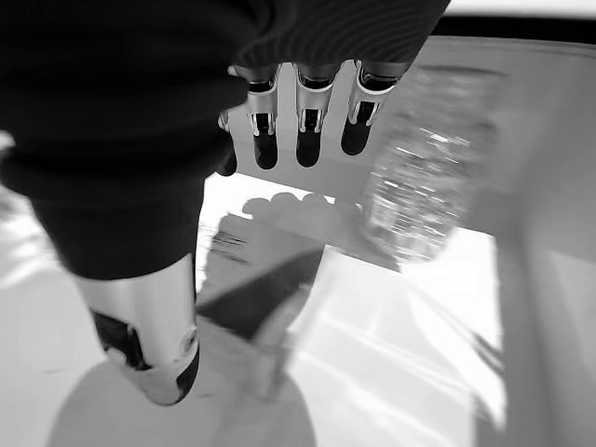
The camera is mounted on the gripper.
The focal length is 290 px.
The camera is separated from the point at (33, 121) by 4cm.
